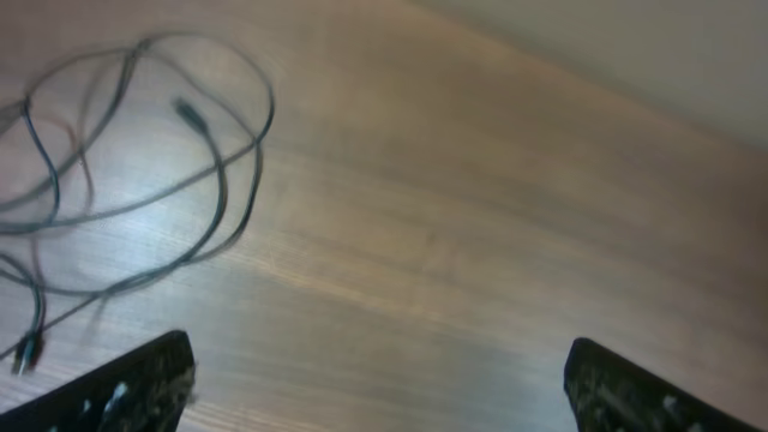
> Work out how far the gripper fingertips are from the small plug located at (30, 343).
39.1 cm
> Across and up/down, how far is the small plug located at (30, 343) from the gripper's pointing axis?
left: 30.3 cm, then down: 17.1 cm
